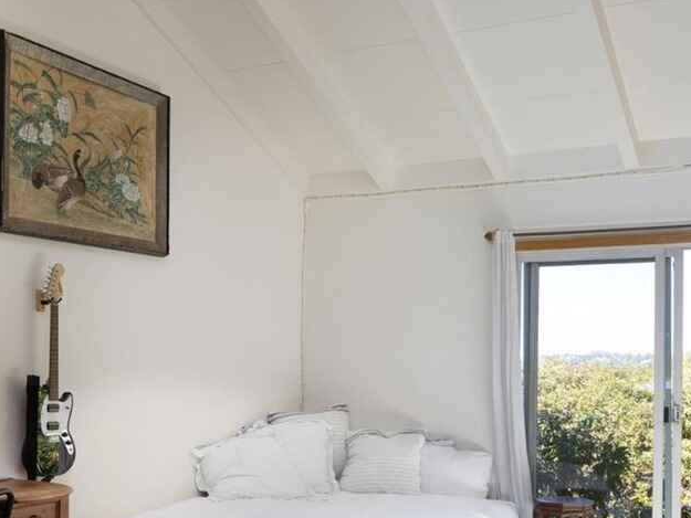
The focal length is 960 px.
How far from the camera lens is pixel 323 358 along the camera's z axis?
6.41m

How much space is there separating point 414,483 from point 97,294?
6.89 ft

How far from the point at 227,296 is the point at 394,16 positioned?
191 cm

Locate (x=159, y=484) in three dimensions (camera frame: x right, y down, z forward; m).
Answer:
(-0.98, 1.20, 5.10)

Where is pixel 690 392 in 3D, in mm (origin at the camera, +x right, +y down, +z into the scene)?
(1975, 766, 5435)

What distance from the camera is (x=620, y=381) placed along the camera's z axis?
18.4ft

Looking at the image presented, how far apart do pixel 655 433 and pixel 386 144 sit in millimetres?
2389

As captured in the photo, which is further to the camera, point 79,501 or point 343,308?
point 343,308

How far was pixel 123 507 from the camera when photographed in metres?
4.85

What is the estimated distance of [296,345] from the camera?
6.45m

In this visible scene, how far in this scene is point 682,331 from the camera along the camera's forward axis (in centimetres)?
545

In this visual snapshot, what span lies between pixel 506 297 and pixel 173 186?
206 cm

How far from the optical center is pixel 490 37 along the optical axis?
195 inches

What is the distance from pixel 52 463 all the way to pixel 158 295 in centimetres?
119

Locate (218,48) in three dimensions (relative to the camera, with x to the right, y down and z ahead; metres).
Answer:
(-0.71, -1.19, 5.51)

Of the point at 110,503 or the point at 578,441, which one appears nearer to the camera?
the point at 110,503

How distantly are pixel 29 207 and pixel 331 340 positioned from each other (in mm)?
2517

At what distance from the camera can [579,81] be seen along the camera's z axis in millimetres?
5129

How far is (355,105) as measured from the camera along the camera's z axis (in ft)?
18.8

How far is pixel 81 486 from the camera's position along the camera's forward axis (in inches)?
182
